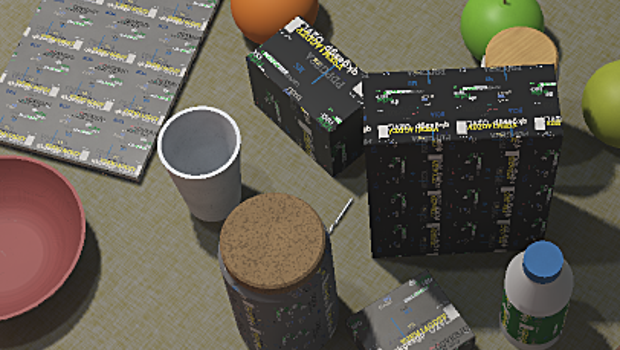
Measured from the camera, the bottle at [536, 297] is 1.056 meters away.
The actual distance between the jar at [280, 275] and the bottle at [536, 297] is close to 0.199 meters.
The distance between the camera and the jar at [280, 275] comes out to 1.023 meters.
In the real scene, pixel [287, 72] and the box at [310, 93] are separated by 0.030 meters, point to point.
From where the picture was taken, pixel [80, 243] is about 1.162 meters away.
